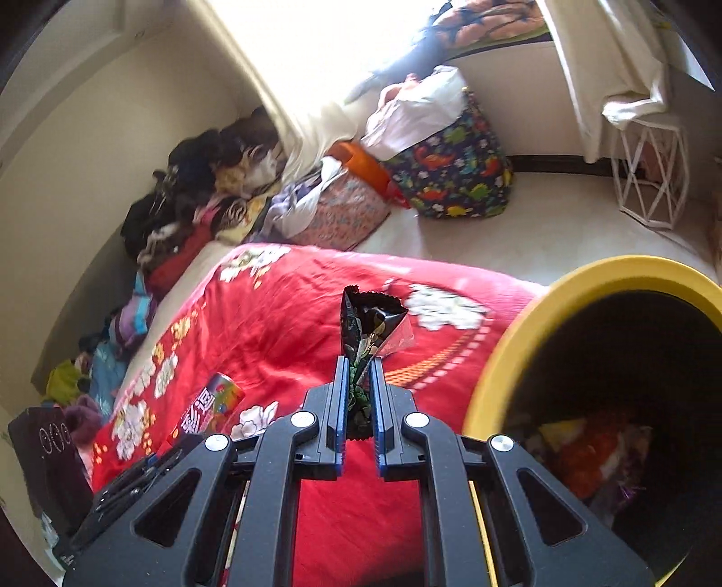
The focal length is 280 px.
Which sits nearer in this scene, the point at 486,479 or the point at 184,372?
the point at 486,479

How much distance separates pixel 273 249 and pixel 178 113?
2.315 metres

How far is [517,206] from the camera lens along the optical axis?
1.001m

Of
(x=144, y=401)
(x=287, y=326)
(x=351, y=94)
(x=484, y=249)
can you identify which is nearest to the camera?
(x=287, y=326)

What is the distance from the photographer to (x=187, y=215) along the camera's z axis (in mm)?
1415

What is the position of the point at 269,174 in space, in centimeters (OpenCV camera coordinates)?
(-55.4, -76.3, 153.5)

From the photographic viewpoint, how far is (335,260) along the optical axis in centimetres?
39.3

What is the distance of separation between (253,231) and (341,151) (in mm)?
710

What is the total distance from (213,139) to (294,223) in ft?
2.660

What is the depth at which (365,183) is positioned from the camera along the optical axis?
1.453m

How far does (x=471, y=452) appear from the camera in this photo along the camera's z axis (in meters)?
0.070

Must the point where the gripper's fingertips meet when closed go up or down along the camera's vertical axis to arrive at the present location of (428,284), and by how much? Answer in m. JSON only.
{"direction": "up", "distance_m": 0.049}

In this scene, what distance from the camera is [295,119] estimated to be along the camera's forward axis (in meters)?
1.369

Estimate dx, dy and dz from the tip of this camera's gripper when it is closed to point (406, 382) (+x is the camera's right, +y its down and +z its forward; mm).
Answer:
(37, 31, 81)

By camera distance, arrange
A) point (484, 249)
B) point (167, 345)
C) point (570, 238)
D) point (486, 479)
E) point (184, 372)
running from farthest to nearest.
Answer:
point (484, 249) → point (570, 238) → point (167, 345) → point (184, 372) → point (486, 479)

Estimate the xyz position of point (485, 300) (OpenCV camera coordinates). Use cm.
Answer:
(11.7, 0.3, 23.7)

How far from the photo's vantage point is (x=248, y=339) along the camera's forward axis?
37.0cm

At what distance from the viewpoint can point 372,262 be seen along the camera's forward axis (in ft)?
1.138

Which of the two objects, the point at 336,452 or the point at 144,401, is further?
the point at 144,401

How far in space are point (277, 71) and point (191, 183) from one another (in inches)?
33.85

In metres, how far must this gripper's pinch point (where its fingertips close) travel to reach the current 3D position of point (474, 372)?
0.114

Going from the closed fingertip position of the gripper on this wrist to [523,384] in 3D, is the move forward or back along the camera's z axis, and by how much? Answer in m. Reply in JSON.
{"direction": "forward", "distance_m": 0.022}

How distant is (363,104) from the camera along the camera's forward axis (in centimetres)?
133.2

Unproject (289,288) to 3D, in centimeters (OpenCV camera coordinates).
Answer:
(-9.7, -1.2, 38.2)

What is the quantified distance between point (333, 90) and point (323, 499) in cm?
177.3

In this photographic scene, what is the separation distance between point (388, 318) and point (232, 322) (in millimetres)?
392
